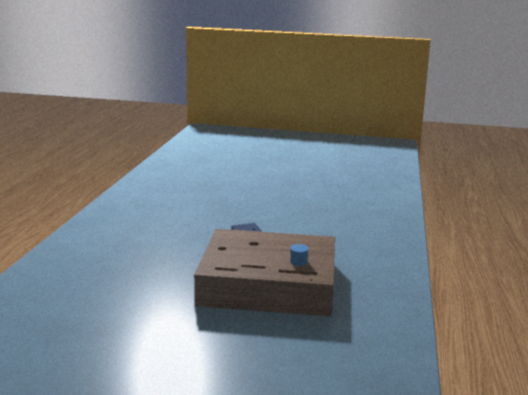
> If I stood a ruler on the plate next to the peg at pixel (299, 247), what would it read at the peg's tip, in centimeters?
2
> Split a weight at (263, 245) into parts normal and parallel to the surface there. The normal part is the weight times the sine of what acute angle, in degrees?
89
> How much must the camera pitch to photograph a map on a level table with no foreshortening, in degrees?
69
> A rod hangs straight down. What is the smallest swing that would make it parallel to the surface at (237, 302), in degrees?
0
